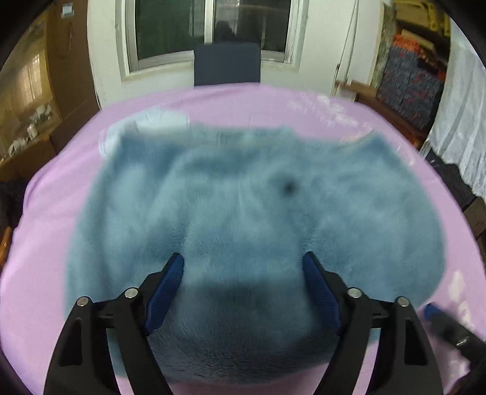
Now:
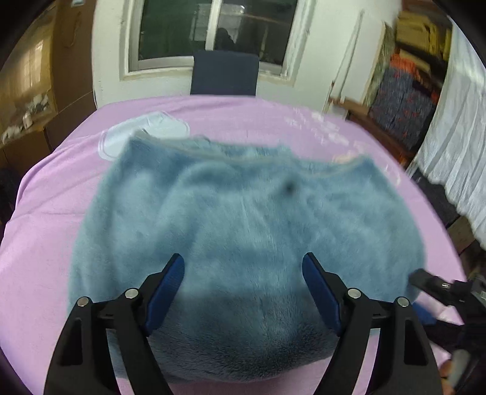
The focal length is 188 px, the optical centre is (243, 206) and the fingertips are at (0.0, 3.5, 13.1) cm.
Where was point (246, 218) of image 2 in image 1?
[242, 207]
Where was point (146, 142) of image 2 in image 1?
[137, 135]
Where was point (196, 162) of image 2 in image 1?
[187, 151]
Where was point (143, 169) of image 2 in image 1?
[136, 163]
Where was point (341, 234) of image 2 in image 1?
[351, 220]
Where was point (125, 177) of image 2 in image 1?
[118, 173]
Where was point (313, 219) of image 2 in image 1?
[317, 205]
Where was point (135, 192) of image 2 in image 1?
[128, 187]
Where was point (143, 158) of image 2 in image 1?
[135, 152]
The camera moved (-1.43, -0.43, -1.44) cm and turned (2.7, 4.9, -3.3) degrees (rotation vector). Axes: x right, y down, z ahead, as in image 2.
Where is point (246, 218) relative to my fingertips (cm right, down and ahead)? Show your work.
Same point in image 1: (242, 207)
Lens distortion: small
Without the rotation = (242, 207) rotated by (-2.7, -4.9, 3.3) degrees = (226, 215)
Disparity in x = 226 - 246 = -20 px
Pixels from centre = 226 - 243 = -17 px
Depth = (focal length * move right - pixels from centre * move ahead) / disparity = (188 * (-1.43) - (-17) * (-1.44)) / (-20) = (-268.84 - 24.48) / (-20) = -293.32 / (-20) = 14.7 cm
Right of the camera = (x - centre x) * depth / focal length = (246 - 243) * 14.7 / 188 = 0.2 cm
Down from the camera = (y - centre y) * depth / focal length = (218 - 206) * 14.7 / 188 = 0.9 cm
From the fingertips = (right, down, depth) - fingertips = (0.2, 0.9, 14.7) - (0.0, 3.5, 13.1) = (0.2, -2.6, 1.6) cm
Between the fingers? no
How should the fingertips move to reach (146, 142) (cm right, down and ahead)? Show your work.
Same point in image 1: (137, 135)
Lens distortion: too large to triangulate
Depth by eye ~ 14.8 cm
Right of the camera ~ -8.8 cm
Down from the camera ~ -5.8 cm
From the fingertips = (right, down, depth) - fingertips = (-8.8, -5.8, 14.8) - (0.0, 3.5, 13.1) = (-8.8, -9.3, 1.7) cm
Between the fingers? no
